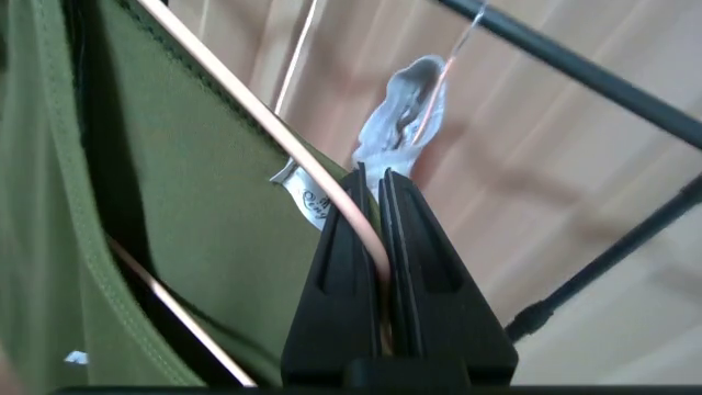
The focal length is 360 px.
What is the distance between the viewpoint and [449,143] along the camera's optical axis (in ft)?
2.46

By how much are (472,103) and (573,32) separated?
0.630 ft

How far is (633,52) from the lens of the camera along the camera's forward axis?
55.8cm

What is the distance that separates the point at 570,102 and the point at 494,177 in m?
0.20

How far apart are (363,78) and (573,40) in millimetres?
357

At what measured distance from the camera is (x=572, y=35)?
1.883ft

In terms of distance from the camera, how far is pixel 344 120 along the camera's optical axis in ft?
2.46

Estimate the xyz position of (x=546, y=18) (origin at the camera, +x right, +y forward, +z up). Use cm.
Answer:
(32.3, 57.5, 29.2)

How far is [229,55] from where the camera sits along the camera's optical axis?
2.374 ft

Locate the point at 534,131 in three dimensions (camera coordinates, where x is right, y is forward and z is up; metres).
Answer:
(0.356, 0.678, 0.126)

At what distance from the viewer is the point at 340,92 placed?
2.374ft

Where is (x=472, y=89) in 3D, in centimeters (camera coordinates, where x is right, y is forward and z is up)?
(23.6, 67.9, 20.6)

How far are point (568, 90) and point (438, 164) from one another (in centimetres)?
27.5

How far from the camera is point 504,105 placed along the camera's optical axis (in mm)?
672

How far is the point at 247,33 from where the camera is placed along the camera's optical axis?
69.4 cm

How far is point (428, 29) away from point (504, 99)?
0.635ft

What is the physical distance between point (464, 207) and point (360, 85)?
36.5 centimetres

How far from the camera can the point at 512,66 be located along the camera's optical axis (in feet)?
2.07
